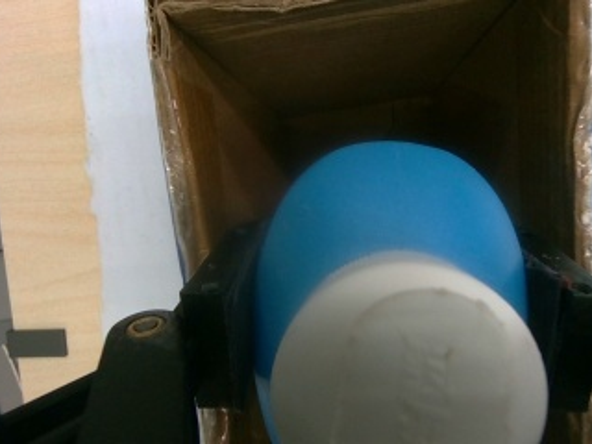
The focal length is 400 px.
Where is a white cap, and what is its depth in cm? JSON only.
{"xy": [409, 365], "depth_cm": 5.6}
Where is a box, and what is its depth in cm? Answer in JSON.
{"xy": [295, 78], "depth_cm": 16.0}
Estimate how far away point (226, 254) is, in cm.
8.3
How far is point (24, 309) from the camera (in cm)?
29.4
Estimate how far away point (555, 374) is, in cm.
7.4
